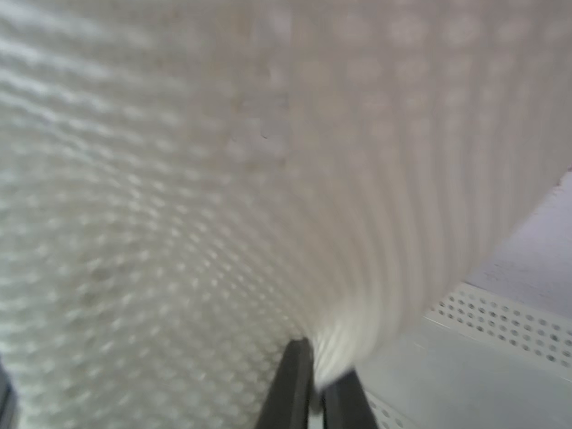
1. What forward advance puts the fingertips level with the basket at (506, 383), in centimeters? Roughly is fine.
approx. 19 centimeters
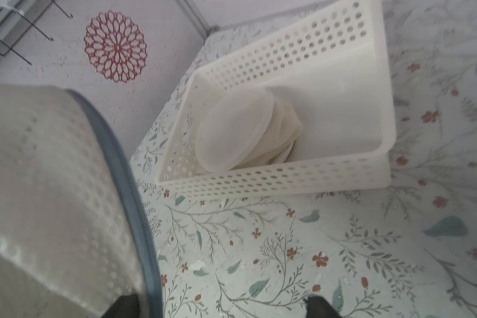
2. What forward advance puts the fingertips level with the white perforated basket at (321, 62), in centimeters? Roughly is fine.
approx. 41 centimeters
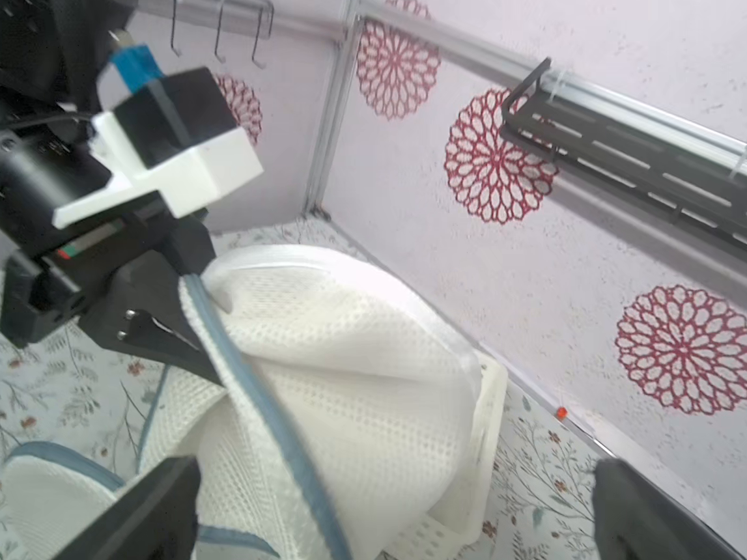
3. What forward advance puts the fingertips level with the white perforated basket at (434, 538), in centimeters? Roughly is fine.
approx. 18 centimeters
